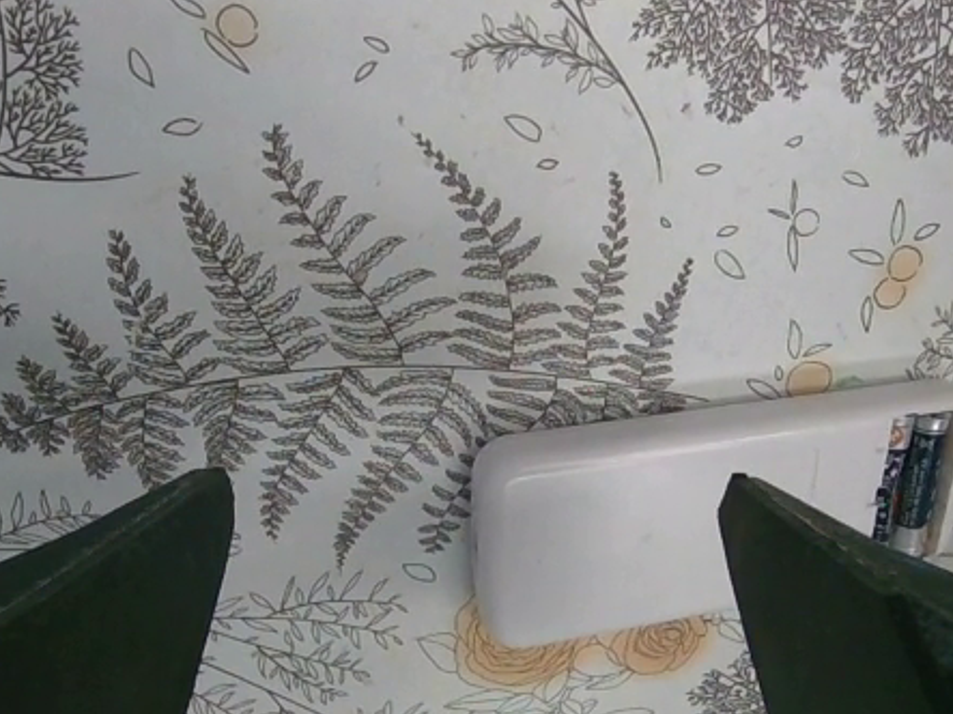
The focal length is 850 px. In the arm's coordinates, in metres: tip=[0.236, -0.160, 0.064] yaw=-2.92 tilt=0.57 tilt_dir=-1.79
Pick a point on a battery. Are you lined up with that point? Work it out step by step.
Battery: at (919, 478)
Spot straight below the gripper: (422, 399)
Gap right in the picture ≈ 0.128 m
Gap up in the picture ≈ -0.029 m
Picture right, in the arm's axes = (cos(yaw), sin(yaw)) = (cos(-2.92), sin(-2.92)) = (-0.976, -0.220)
Picture up, in the arm's axes = (-sin(yaw), cos(yaw)) = (0.220, -0.976)
Move = gap right × picture right + gap up × picture up = 0.128 × (-0.976, -0.220) + (-0.029) × (0.220, -0.976) = (-0.131, 0.000) m
Target = tip + move = (0.236, -0.160) + (-0.131, 0.000) = (0.105, -0.160) m
Length of the move = √((-0.131)² + 0.000²) = 0.131 m
Lined up (within 0.02 m)? 0.131 ≥ 0.02, so no
